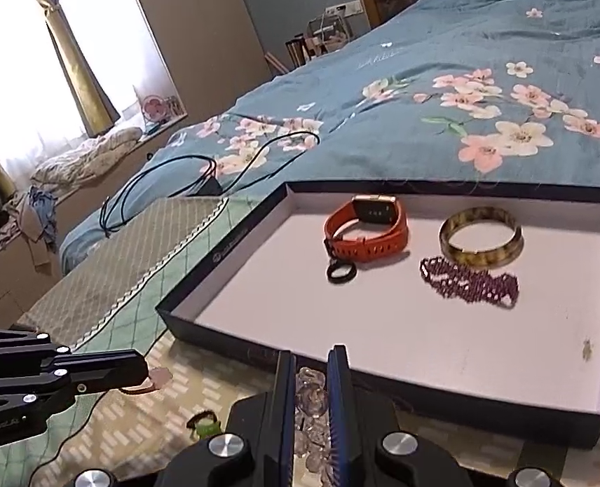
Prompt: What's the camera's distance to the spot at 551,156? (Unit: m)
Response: 0.5

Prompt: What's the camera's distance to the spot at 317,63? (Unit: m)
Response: 1.5

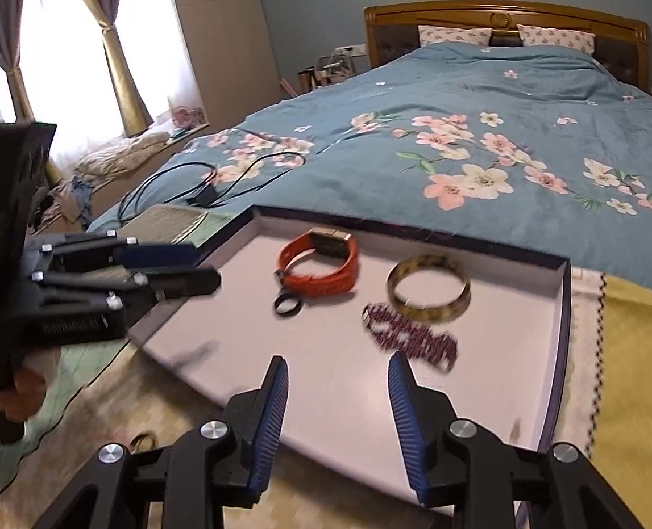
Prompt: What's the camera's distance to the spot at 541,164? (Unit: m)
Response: 0.6

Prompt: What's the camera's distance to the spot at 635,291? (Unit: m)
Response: 0.2

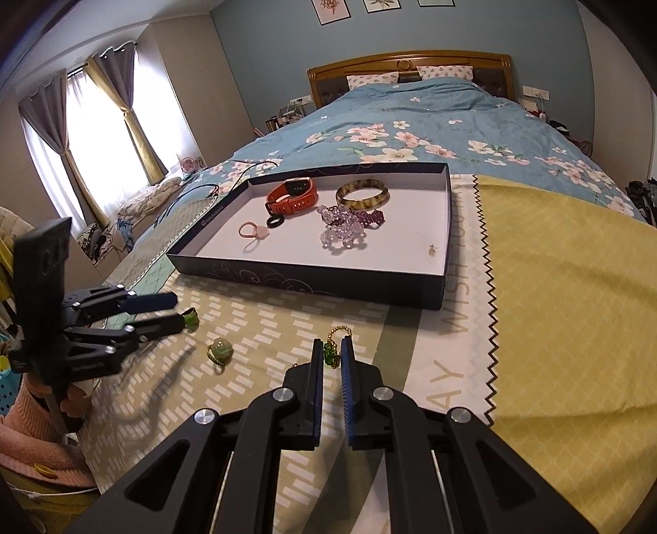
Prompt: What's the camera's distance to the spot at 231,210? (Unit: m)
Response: 0.3

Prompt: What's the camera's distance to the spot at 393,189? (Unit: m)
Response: 0.3

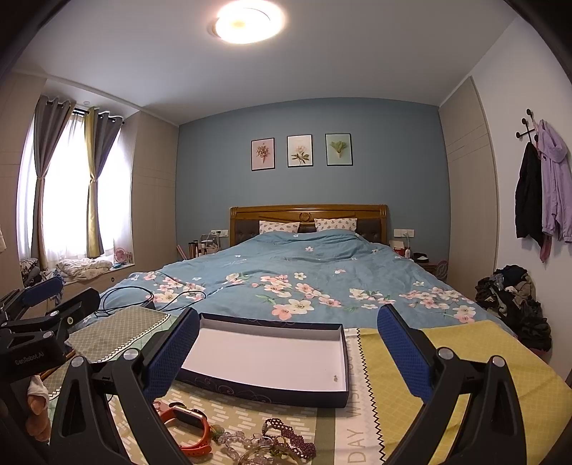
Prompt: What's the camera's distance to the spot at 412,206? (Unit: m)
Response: 2.2

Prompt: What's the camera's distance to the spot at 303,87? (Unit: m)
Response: 2.0

